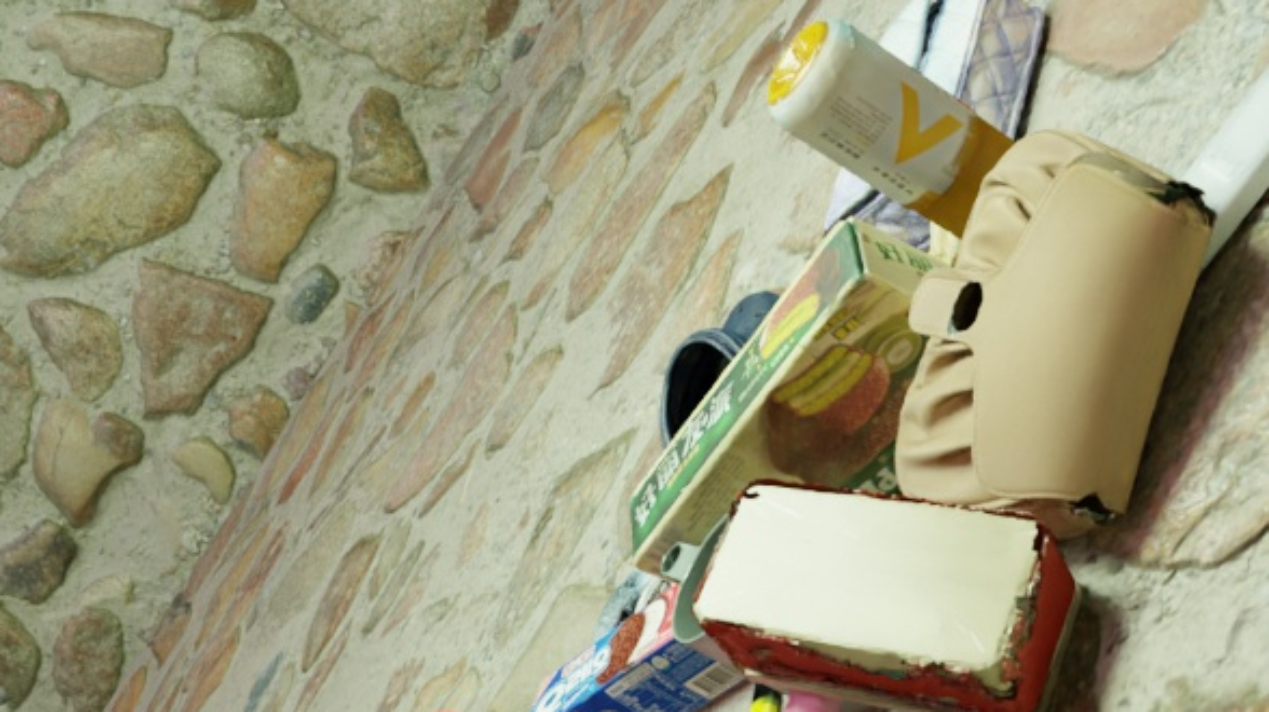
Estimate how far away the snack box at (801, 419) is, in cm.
111.2
